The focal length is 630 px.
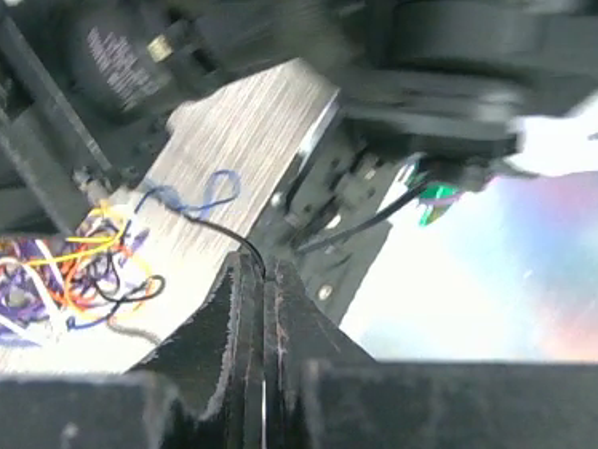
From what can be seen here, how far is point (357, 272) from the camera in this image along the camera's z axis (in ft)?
1.59

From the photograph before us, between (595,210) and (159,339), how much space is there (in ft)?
1.51

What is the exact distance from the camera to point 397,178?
0.49 meters

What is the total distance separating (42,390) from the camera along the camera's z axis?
3.4cm

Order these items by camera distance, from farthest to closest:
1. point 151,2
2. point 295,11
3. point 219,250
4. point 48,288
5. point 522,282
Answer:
1. point 522,282
2. point 219,250
3. point 48,288
4. point 151,2
5. point 295,11

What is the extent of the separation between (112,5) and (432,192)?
35.2cm

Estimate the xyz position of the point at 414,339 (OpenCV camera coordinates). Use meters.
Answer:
(0.095, 0.094, 0.525)

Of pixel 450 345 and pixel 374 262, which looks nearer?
pixel 374 262

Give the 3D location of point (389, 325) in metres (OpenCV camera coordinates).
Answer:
(0.072, 0.080, 0.509)

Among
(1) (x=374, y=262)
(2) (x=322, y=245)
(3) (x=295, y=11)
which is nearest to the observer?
(3) (x=295, y=11)

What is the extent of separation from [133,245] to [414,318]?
0.808 feet

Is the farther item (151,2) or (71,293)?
(71,293)

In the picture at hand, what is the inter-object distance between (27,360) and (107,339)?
0.05 metres

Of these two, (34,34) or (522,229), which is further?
(522,229)

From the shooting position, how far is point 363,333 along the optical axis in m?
0.49

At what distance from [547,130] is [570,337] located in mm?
386

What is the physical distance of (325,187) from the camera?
1.494 feet

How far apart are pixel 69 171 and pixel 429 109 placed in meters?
0.15

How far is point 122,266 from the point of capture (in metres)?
0.39

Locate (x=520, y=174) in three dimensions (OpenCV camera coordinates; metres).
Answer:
(0.123, -0.028, 0.354)

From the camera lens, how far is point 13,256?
35.2cm

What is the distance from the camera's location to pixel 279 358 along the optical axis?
85 millimetres

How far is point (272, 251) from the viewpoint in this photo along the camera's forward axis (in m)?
0.45
